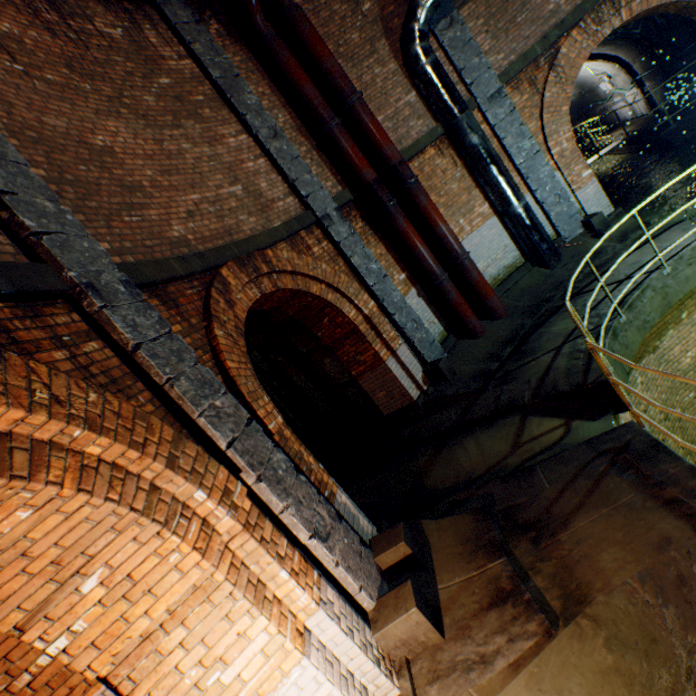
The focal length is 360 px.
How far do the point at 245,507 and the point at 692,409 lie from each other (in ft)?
29.2

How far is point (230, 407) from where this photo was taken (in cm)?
358

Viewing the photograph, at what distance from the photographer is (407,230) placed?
8112mm

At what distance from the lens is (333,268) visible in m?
7.28

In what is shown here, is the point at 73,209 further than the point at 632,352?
No

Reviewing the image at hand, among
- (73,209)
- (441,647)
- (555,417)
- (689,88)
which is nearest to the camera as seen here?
(441,647)

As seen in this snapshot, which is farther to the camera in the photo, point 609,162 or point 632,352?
point 609,162

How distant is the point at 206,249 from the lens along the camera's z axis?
211 inches

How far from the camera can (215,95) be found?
23.1 feet

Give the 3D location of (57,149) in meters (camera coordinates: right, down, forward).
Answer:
(-3.32, -2.28, 4.11)

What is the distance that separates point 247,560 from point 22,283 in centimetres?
257

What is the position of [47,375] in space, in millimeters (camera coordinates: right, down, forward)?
(-1719, 159, 2056)

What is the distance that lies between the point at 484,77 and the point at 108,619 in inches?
457

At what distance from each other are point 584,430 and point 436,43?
9.51 meters

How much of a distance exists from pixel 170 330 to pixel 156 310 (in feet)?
0.79

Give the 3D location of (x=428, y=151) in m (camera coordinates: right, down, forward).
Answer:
(2.06, -5.01, 9.09)

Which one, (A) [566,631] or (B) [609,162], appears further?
(B) [609,162]

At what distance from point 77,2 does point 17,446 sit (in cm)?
775

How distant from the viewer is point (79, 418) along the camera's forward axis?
6.79ft

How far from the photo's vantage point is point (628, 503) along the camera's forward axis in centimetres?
349

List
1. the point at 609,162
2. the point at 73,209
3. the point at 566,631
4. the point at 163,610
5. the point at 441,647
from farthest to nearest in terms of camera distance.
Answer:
1. the point at 609,162
2. the point at 73,209
3. the point at 441,647
4. the point at 566,631
5. the point at 163,610

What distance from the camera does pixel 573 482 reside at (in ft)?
13.4

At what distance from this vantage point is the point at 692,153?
10.9m
